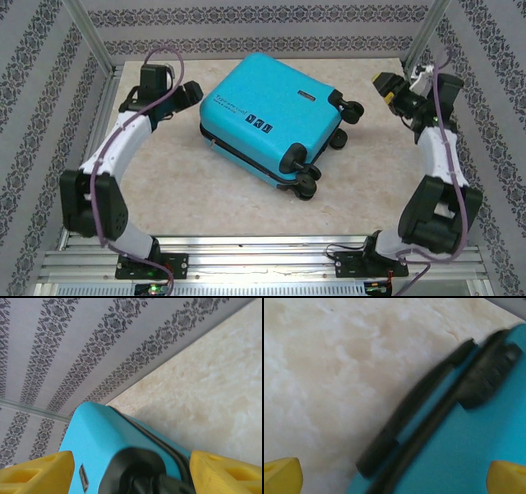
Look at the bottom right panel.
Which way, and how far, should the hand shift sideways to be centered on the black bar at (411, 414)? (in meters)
right: 0.016
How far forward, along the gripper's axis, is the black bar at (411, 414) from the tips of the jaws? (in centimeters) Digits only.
12.0
